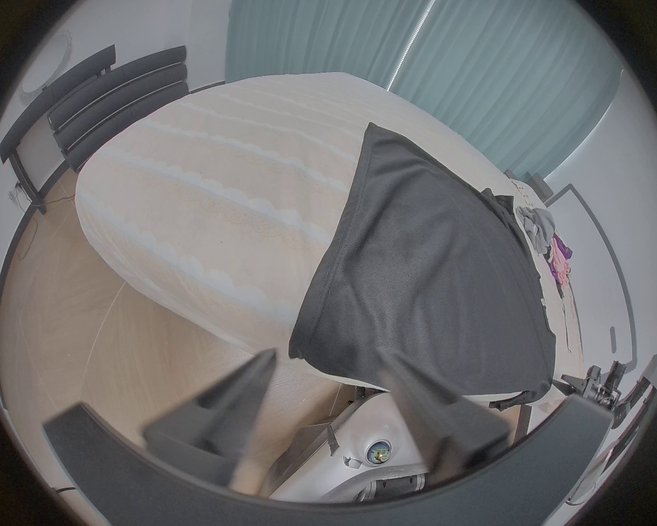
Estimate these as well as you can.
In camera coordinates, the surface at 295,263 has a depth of 0.143 metres.
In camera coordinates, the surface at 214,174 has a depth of 0.154 metres.
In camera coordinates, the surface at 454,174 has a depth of 0.341 metres.
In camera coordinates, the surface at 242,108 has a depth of 0.236 metres.
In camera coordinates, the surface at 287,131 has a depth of 0.225 metres.
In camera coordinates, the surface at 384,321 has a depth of 0.139 metres.
